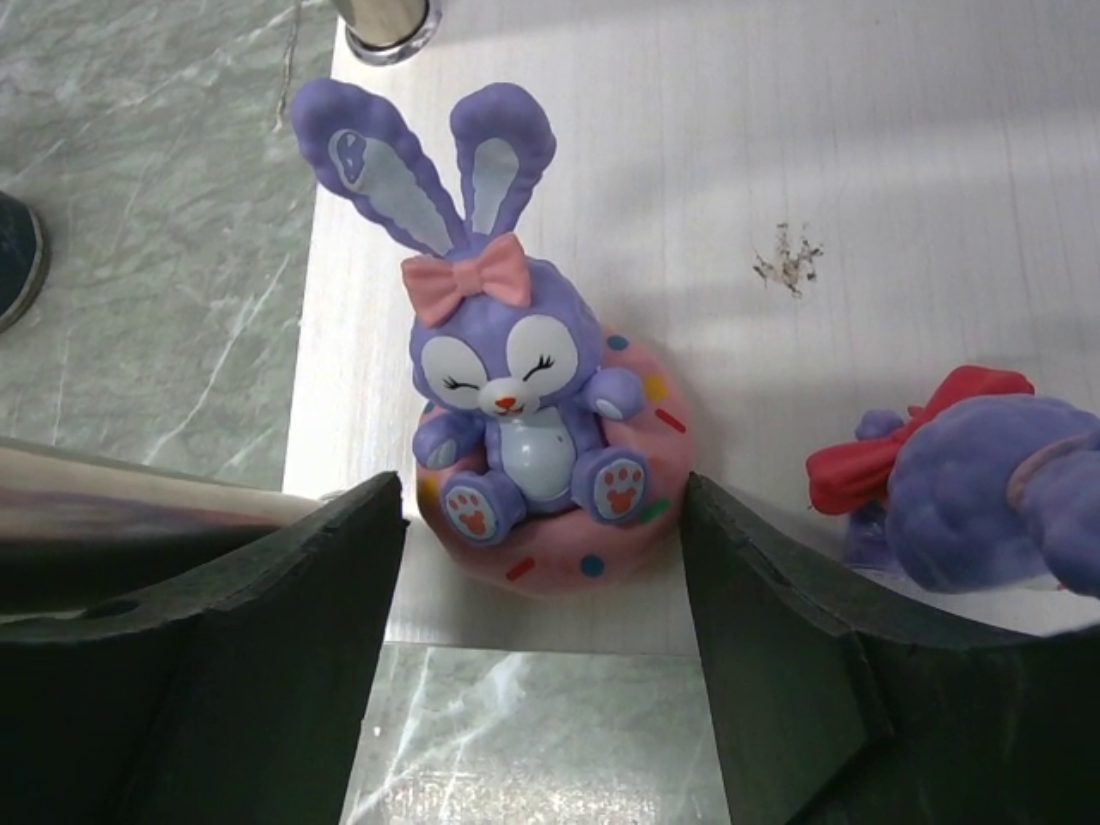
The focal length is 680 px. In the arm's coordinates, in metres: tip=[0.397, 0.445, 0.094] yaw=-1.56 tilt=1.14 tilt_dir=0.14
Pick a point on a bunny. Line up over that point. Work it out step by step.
Bunny: at (506, 342)
Spot straight below the gripper: (539, 492)
Error right in the picture ~ 0.005 m, after correcting for the viewing angle (in raw pixels, the point is left of the landing spot)
Error up in the picture ~ 0.022 m
Picture right, in the arm's axes = (cos(yaw), sin(yaw)) = (cos(-1.56), sin(-1.56)) = (0.011, -1.000)
Picture up, in the arm's axes = (-sin(yaw), cos(yaw)) = (1.000, 0.011)
Move = error right * picture right + error up * picture up = 0.005 * (0.011, -1.000) + 0.022 * (1.000, 0.011) = (0.022, -0.005) m
New position = tip + move = (0.397, 0.445) + (0.022, -0.005) = (0.419, 0.440) m
Length of the move = sqrt(0.022**2 + (-0.005)**2) = 0.023 m
Lined up already (within 0.02 m)? 0.023 >= 0.02, so no
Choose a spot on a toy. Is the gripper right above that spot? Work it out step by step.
Toy: at (971, 494)
Spot straight below the gripper: (539, 492)
Error right in the picture ~ 0.076 m
Error up in the picture ~ -0.007 m
Picture right, in the arm's axes = (cos(yaw), sin(yaw)) = (cos(-1.56), sin(-1.56)) = (0.011, -1.000)
Picture up, in the arm's axes = (-sin(yaw), cos(yaw)) = (1.000, 0.011)
Move = error right * picture right + error up * picture up = 0.076 * (0.011, -1.000) + (-0.007) * (1.000, 0.011) = (-0.006, -0.076) m
New position = tip + move = (0.397, 0.445) + (-0.006, -0.076) = (0.391, 0.369) m
Length of the move = sqrt((-0.006)**2 + (-0.076)**2) = 0.076 m
Lined up (within 0.02 m)? 0.076 >= 0.02, so no
